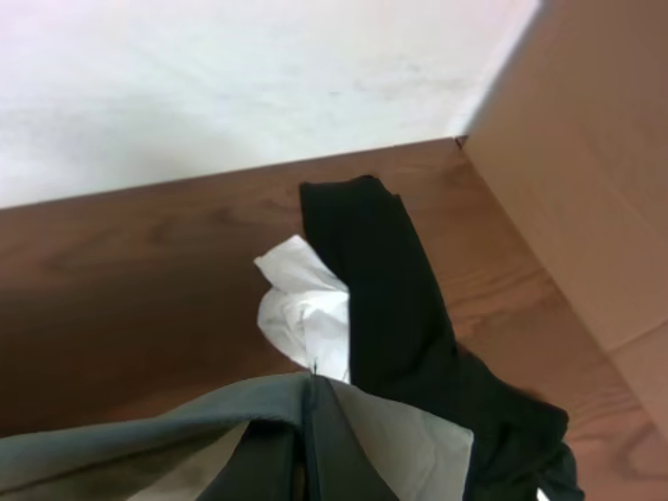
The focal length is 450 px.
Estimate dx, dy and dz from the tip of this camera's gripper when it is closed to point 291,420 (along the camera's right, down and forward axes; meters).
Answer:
(0.000, -0.007, -0.022)

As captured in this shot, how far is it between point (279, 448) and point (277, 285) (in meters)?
0.537

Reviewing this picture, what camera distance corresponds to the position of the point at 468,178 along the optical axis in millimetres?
803

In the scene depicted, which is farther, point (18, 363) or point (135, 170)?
point (135, 170)

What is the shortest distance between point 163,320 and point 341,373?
22.7 cm

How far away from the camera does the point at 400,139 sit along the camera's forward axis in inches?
31.35

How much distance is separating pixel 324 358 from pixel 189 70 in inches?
14.94

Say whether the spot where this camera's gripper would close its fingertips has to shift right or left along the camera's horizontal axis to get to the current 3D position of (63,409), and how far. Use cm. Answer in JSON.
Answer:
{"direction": "left", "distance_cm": 28.6}

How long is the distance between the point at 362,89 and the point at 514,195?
0.307m

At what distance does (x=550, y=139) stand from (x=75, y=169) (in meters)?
0.667

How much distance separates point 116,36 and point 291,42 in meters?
0.202

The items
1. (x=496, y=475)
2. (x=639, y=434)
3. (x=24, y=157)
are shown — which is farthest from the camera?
(x=639, y=434)

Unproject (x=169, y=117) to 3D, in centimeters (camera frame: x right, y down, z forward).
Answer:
(-21.4, -17.2, 56.8)

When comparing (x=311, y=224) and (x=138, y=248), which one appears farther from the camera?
(x=311, y=224)

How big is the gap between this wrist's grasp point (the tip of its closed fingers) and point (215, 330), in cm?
48.5

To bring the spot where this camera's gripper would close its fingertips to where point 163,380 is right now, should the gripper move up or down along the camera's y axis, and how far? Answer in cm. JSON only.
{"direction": "down", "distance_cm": 11.6}

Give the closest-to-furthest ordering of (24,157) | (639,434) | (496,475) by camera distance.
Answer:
1. (496,475)
2. (24,157)
3. (639,434)

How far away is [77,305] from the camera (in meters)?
0.531

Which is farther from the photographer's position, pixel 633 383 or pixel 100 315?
pixel 633 383

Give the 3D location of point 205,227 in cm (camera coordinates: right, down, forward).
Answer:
(-18.4, -3.3, 63.2)

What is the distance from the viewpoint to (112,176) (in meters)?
0.610

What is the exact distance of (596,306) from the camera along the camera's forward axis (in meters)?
0.665

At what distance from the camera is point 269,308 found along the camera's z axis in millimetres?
575

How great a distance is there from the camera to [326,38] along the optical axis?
56.3cm

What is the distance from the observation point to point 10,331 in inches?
19.53

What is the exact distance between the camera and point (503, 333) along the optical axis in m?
0.645

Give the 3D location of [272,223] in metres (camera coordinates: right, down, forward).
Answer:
(-0.092, -0.040, 0.662)
